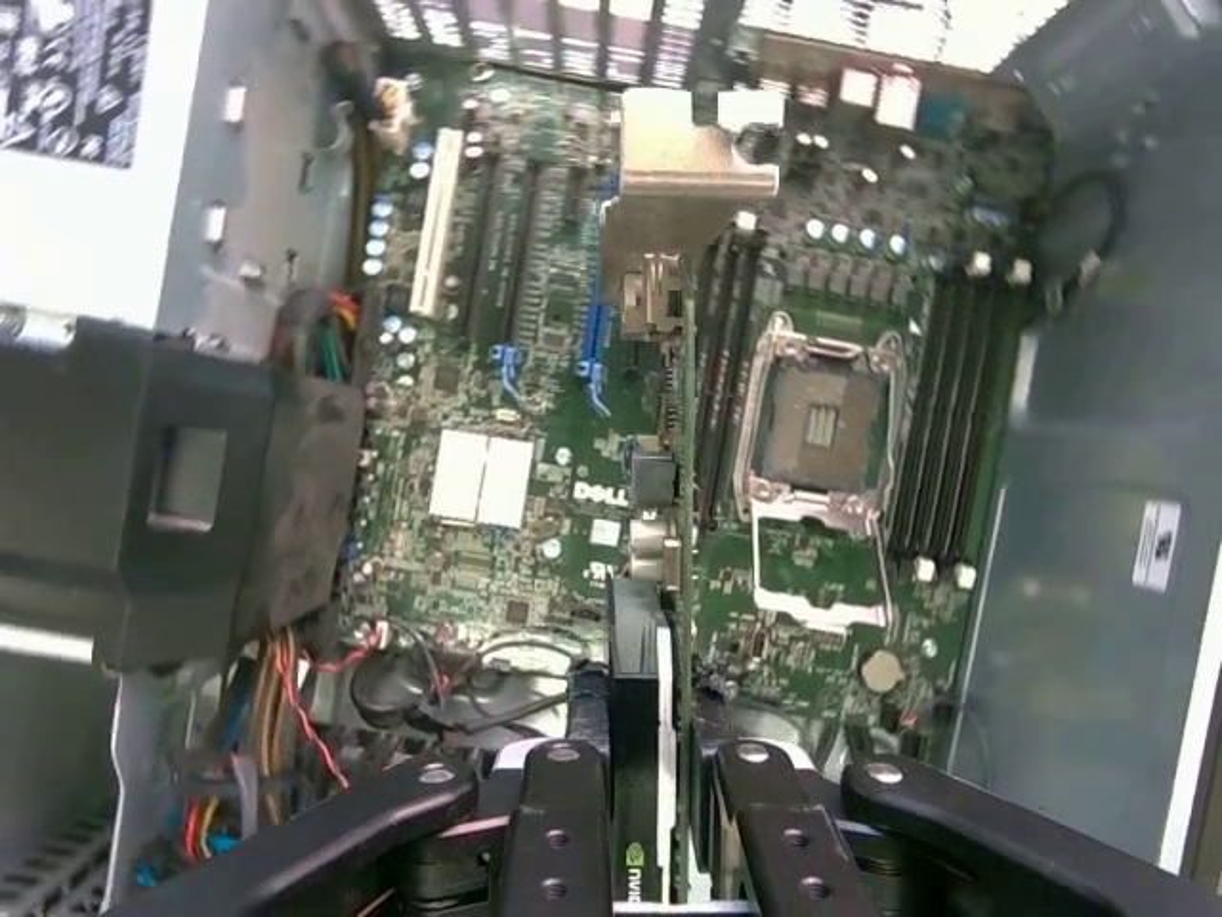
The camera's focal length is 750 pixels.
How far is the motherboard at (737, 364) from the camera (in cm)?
36.2
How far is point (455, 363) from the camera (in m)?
0.360
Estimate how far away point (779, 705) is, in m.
0.372
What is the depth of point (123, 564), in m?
0.217
